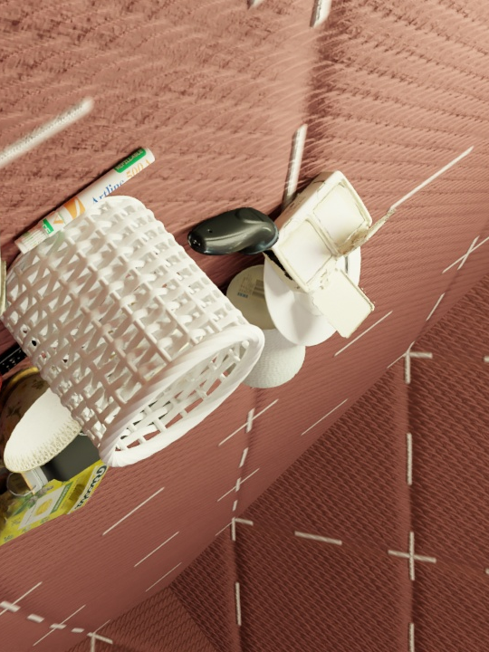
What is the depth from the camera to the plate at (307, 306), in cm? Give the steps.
Opposite edges: (262, 294), (364, 294)
True span parallel to the image plane ≈ 13.7 cm
Span in pixels = 364 - 262 = 102 px
Focal length ≈ 830 px
Distance = focal length × true span / span in pixels = 830 × 13.7 / 102 = 111.5 cm
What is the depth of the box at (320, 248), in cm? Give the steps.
Opposite edges: (324, 173), (316, 343)
True span parallel to the image plane ≈ 21.5 cm
Span in pixels = √((324 - 316)² + (343 - 173)²) = 170 px
Distance = focal length × true span / span in pixels = 830 × 21.5 / 170 = 105.0 cm
